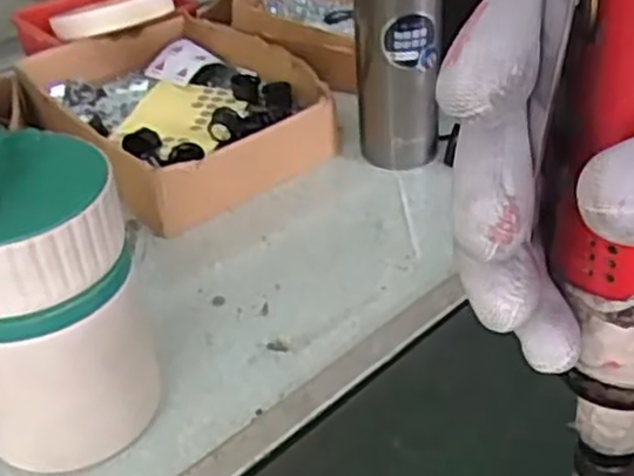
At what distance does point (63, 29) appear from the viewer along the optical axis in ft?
2.449

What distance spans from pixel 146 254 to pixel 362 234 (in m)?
0.153

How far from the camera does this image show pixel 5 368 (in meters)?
0.381

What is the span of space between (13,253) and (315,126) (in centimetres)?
33.4

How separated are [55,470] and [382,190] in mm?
318

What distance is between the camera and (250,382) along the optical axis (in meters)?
0.482

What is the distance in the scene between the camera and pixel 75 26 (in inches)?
29.24

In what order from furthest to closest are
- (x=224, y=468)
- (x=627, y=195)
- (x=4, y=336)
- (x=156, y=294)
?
(x=156, y=294), (x=224, y=468), (x=4, y=336), (x=627, y=195)

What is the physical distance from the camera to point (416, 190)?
63.7 cm

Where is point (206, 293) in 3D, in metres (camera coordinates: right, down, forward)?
(-0.072, 0.037, 0.549)

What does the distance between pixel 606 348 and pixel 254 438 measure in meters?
0.292

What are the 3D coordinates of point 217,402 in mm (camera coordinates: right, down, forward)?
(-55, 94, 471)

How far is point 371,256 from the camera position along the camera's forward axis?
56.8 cm

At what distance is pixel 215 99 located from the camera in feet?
2.363

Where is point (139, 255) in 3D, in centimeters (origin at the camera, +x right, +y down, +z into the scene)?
(-12.1, 1.2, 57.8)

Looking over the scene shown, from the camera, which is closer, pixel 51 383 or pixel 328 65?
pixel 51 383

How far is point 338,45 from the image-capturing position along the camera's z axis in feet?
2.394

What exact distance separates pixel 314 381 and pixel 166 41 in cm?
41.5

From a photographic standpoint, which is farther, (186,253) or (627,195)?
(186,253)

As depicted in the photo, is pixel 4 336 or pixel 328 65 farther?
pixel 328 65

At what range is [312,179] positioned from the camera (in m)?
0.652

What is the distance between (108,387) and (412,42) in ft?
1.053

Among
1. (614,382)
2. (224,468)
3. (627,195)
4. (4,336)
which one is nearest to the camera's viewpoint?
(627,195)
